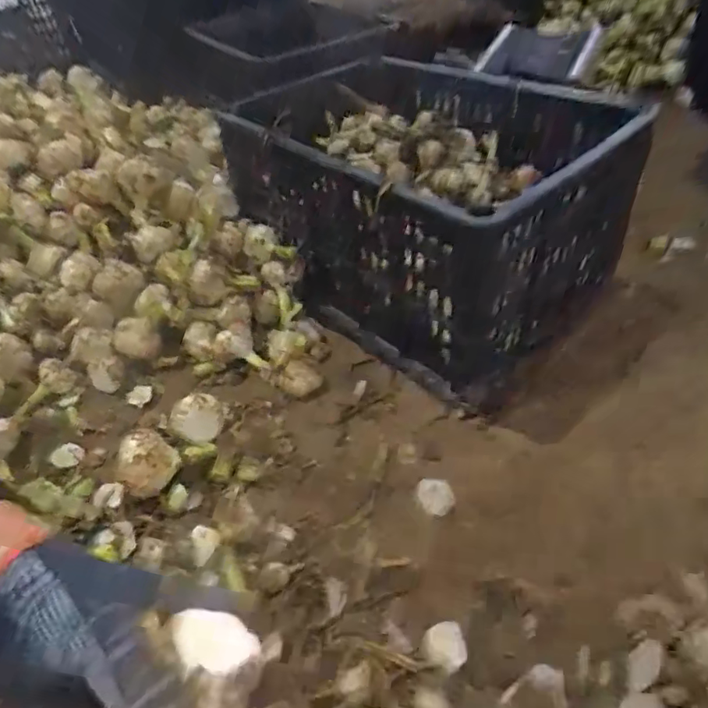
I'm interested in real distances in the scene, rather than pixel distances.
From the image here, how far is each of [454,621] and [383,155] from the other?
52.1 cm

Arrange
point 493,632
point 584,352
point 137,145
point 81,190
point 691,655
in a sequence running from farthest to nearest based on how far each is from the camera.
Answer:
point 137,145, point 81,190, point 584,352, point 493,632, point 691,655

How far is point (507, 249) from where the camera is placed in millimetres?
515

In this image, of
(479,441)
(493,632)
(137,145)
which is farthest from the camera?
(137,145)

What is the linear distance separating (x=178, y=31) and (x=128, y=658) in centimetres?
113.0

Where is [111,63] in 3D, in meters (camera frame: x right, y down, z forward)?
(-0.583, -0.700, 1.270)

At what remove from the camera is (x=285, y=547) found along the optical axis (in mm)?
483

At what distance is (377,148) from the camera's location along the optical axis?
660 millimetres

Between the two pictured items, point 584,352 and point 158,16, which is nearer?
point 584,352

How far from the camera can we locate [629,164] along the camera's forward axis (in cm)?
55.6

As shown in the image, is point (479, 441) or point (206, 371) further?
point (206, 371)

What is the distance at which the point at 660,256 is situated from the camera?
2.399 ft

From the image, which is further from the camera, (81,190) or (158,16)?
(158,16)

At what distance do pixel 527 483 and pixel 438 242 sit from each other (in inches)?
9.98

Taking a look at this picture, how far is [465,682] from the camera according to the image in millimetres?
395

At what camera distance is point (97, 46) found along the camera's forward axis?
1.25 metres

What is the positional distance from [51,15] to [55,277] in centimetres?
96.6

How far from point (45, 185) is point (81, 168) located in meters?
0.05

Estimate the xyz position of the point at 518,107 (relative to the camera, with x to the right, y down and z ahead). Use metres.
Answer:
(0.208, -0.310, 0.665)

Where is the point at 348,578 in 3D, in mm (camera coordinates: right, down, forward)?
(-5, 195, 458)

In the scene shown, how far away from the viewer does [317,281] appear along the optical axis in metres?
0.68

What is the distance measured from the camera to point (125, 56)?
1.23 m

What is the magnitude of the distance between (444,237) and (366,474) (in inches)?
9.92
